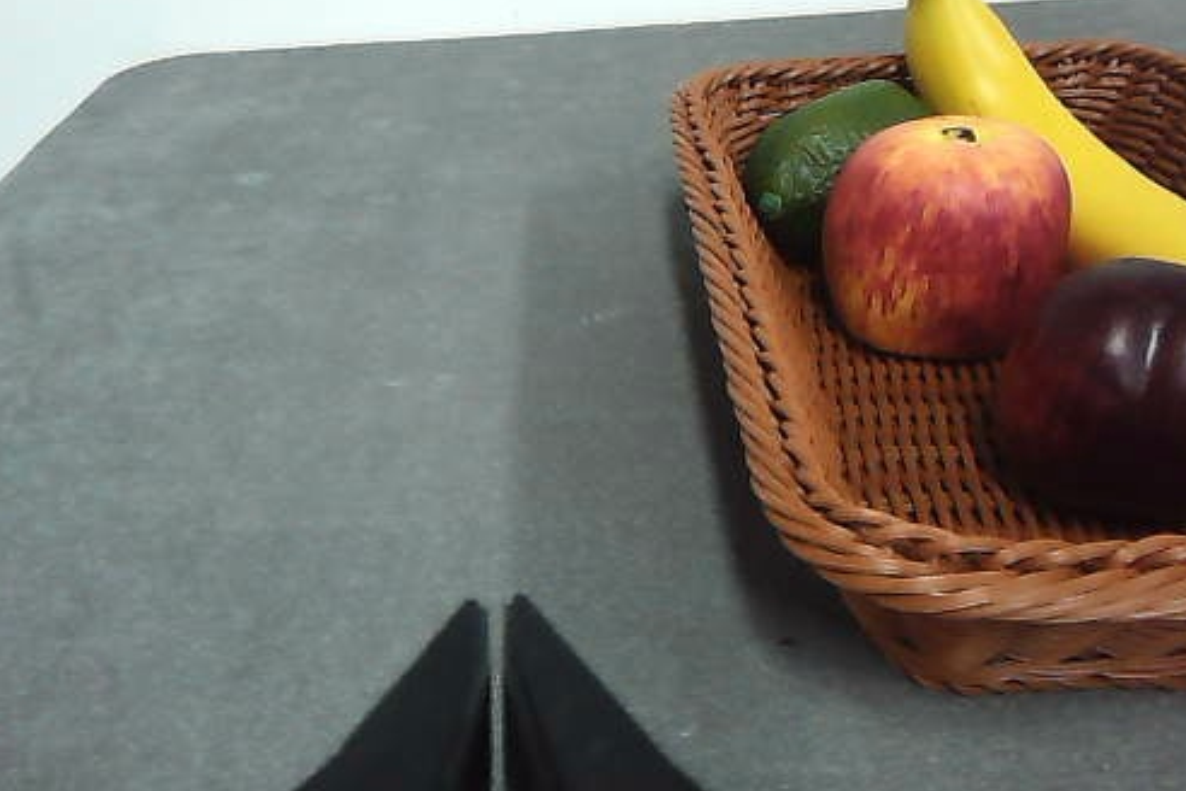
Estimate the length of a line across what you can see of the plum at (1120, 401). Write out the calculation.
Real size: about 6.4 cm
Endpoints: (1120, 259), (1120, 524)
Size in the image = 524 - 259 = 265 px
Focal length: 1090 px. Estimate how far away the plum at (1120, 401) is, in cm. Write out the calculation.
Distance = focal length * real size / size in the image = 1090 * 6.4 / 265 = 26.3 cm
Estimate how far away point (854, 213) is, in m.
0.325
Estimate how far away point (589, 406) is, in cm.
35.4
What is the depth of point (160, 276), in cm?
45.1
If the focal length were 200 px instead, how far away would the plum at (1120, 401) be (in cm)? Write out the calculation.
Distance = focal length * real size / size in the image = 200 * 6.4 / 265 = 4.8 cm
